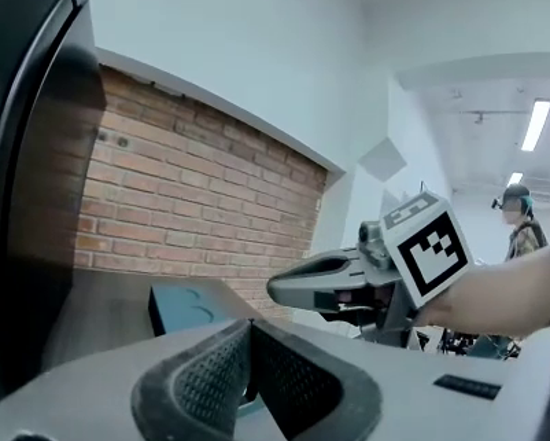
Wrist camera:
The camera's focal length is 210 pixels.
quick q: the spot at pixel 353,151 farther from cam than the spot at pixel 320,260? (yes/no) yes
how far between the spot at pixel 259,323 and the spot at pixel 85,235 72.8 centimeters
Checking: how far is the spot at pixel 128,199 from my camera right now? 59.2 centimeters
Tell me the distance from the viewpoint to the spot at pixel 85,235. 51.0 centimeters
